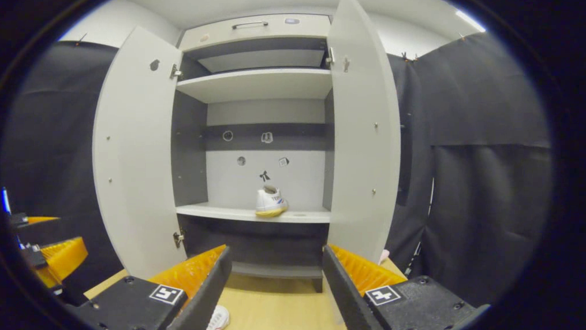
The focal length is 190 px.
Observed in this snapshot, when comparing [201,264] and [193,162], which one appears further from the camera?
[193,162]

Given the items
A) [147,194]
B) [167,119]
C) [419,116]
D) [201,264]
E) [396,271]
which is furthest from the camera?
[419,116]

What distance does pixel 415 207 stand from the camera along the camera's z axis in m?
0.943

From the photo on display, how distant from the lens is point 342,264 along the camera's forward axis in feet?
0.363

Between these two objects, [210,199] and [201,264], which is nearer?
[201,264]

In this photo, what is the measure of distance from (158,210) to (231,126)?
476 mm

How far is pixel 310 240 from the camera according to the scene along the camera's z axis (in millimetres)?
667

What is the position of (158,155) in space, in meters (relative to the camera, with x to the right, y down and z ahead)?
(-0.354, -0.035, 0.396)

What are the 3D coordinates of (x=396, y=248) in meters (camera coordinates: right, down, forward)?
(0.703, 0.600, 0.969)

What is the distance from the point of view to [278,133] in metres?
0.730

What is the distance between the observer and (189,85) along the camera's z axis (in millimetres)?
466

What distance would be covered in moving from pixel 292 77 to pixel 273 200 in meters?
0.402

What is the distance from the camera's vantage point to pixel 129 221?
0.270 meters

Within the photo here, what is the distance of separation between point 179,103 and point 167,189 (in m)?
0.314

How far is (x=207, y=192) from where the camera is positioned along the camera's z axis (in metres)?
0.738

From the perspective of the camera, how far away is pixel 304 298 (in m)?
0.442

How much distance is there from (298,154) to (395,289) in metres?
0.686

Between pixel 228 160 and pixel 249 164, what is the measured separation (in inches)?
3.60

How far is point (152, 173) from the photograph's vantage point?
371mm

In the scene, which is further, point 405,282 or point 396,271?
point 396,271

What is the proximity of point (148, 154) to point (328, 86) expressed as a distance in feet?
1.894

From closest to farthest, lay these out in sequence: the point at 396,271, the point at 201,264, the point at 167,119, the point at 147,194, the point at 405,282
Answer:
1. the point at 405,282
2. the point at 201,264
3. the point at 147,194
4. the point at 167,119
5. the point at 396,271

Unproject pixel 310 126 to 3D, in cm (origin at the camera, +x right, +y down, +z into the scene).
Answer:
(7.3, -17.4, 72.7)
